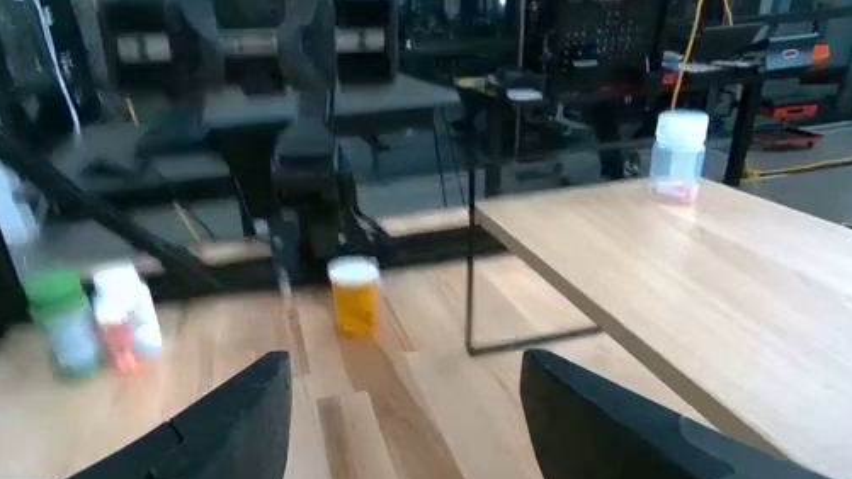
the orange bottle size along longest axis = 8.0 cm.
the orange bottle width estimate = 4.4 cm.
